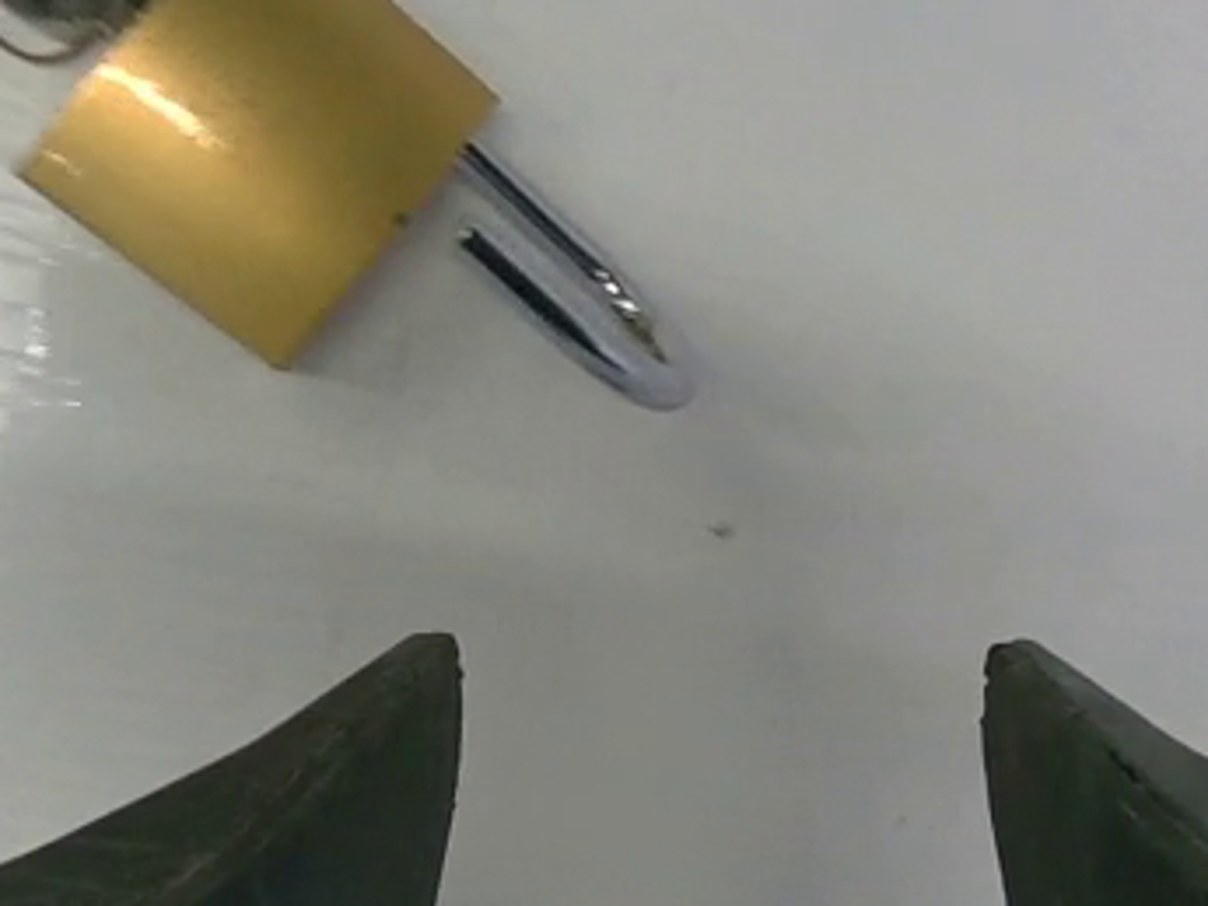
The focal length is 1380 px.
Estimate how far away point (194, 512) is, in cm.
18.9
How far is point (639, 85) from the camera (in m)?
0.205
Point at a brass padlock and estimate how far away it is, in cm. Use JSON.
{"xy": [264, 124], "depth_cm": 17.0}
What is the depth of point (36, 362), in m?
0.180
